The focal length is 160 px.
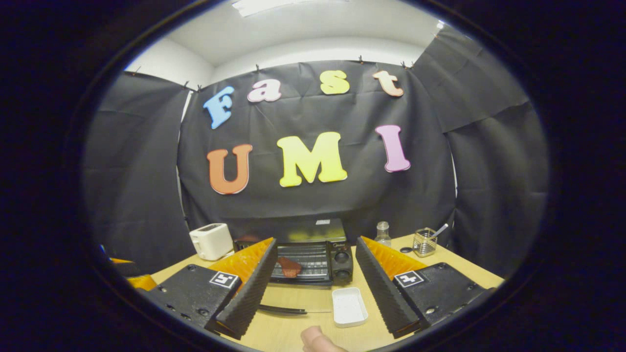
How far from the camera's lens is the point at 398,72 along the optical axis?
817 millimetres

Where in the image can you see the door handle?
(281, 309)

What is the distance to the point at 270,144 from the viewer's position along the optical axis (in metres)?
0.833

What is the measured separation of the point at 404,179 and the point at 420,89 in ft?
2.715

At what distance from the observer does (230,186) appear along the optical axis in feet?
2.635

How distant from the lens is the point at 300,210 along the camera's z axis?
79.3cm

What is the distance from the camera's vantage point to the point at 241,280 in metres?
0.069

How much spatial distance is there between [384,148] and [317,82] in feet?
2.167

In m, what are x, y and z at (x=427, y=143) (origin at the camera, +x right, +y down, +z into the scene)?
(0.697, -0.252, 0.757)

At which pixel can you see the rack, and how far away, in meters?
(313, 266), 0.456 meters

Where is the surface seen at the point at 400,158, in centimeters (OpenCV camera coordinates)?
(48.1, -13.5, 76.9)

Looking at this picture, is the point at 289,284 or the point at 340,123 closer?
the point at 289,284

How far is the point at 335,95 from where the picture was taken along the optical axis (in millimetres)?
840

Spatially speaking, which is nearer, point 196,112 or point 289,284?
point 289,284

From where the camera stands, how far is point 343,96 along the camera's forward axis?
2.732ft

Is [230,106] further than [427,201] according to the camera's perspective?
Yes

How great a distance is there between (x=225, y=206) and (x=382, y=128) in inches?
40.99

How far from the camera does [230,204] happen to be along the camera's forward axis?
2.630 feet

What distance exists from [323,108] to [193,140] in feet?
2.948
